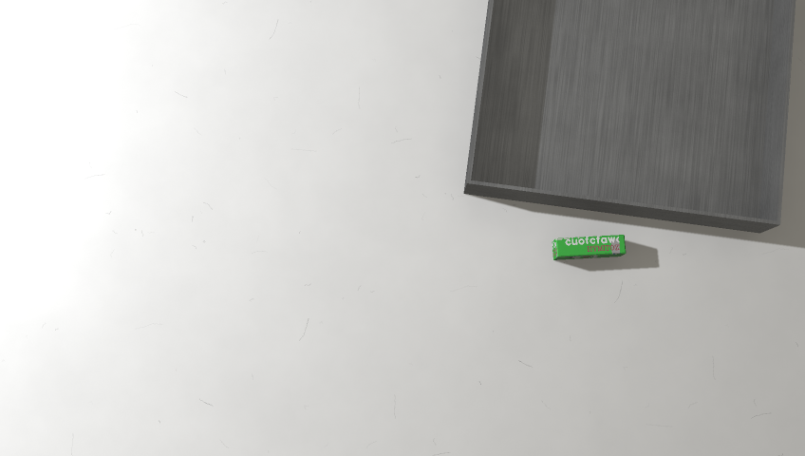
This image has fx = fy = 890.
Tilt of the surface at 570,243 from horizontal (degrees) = 1 deg
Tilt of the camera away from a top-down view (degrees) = 9 deg
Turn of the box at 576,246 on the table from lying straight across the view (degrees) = 3 deg
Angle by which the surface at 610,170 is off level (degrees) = 0 deg
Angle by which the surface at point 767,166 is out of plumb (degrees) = 1 deg
